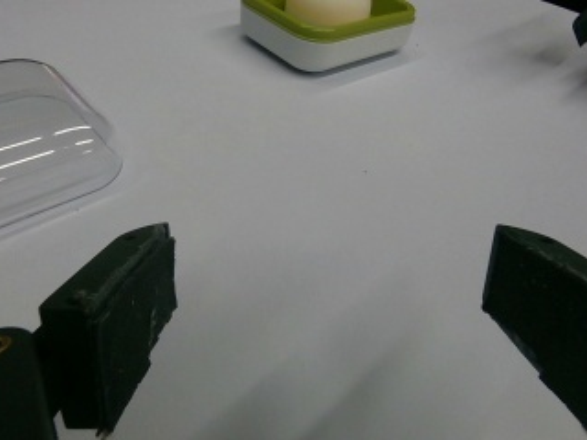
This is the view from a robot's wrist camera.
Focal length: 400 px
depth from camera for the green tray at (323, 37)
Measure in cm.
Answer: The green tray at (323, 37) sits about 27.8 cm away.
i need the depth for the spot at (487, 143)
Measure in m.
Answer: It's about 0.273 m away.
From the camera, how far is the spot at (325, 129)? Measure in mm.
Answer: It's about 257 mm away.
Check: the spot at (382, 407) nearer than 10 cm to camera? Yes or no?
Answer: No.
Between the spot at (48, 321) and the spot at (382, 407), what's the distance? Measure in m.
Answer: roughly 0.118 m
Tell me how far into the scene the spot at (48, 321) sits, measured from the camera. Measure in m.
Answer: Roughly 0.063 m from the viewpoint.
